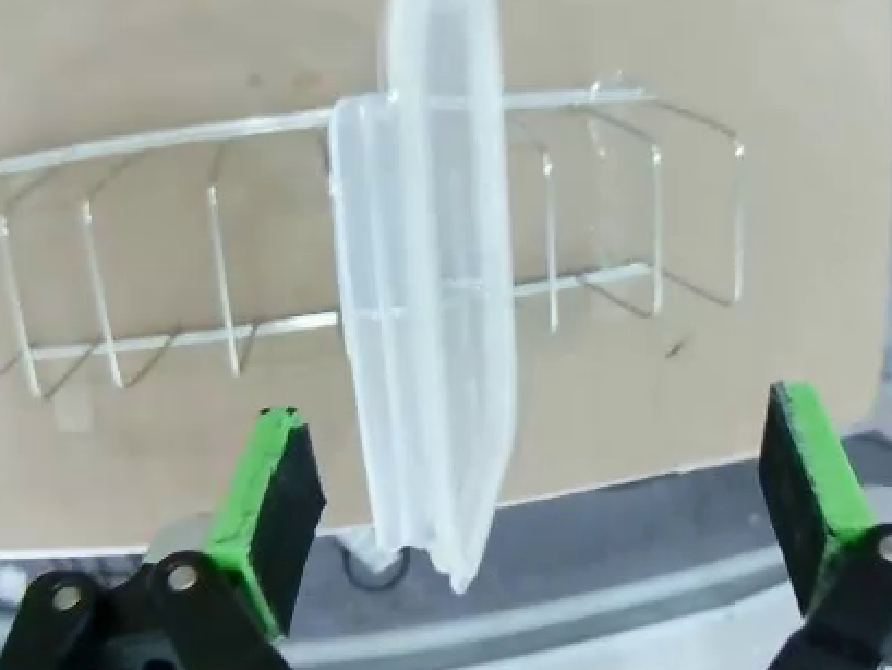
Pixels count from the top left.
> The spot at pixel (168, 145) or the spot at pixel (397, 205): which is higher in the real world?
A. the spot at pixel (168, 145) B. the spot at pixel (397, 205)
B
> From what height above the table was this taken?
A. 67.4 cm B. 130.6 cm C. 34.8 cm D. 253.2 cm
C
